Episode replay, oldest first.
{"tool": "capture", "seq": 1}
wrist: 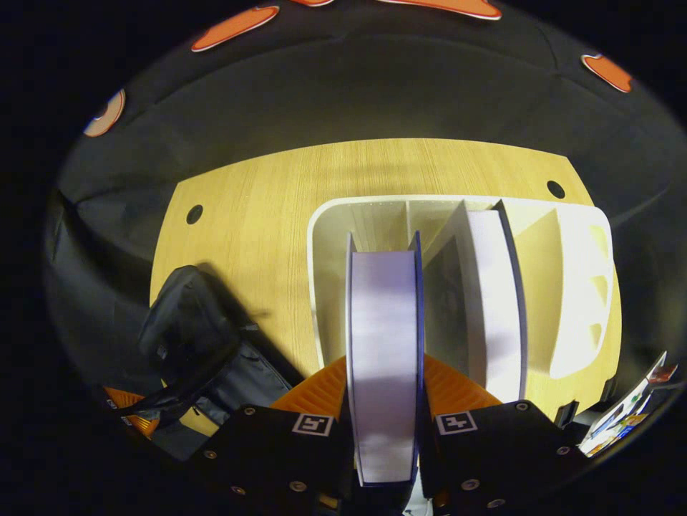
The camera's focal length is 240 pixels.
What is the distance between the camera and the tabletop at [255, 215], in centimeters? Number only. 44.9
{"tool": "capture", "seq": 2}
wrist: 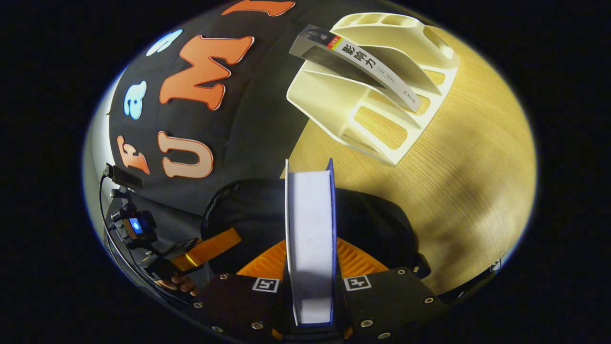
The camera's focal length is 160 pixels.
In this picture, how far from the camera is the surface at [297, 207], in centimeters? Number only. 11.6
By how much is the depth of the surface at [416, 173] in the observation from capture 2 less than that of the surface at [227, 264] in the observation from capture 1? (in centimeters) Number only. 22.9
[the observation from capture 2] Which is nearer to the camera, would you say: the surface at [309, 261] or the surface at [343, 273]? surface at [343, 273]
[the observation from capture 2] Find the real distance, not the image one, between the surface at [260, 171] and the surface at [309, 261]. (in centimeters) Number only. 80.7
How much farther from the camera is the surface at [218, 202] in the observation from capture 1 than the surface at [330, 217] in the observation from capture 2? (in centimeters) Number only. 38.0
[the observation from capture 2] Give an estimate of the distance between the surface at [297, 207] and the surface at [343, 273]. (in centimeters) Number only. 6.5
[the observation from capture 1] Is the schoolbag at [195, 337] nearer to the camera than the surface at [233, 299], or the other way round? schoolbag at [195, 337]
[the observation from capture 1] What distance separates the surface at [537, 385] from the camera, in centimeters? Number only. 24.0
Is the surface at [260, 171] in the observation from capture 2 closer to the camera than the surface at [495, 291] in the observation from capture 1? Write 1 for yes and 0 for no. 0
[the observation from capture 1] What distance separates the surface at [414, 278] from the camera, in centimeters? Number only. 11.5
